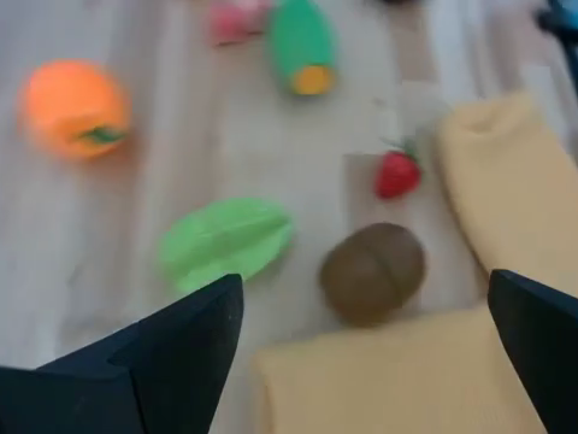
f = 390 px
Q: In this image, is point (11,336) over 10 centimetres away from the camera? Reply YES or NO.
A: YES
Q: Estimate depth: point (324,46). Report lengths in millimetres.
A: 270
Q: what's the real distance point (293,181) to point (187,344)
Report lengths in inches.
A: 8.1
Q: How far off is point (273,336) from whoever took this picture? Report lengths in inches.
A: 9.3
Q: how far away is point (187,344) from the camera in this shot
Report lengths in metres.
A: 0.076
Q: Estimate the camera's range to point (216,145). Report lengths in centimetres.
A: 27.9
